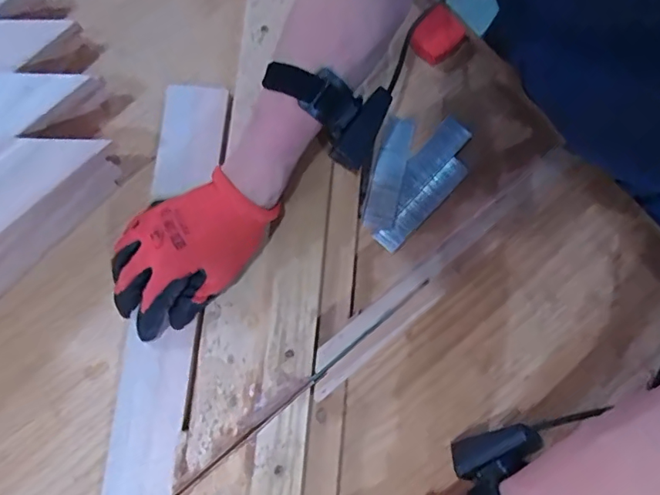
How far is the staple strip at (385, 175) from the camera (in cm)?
49.0
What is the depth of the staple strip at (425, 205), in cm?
49.1
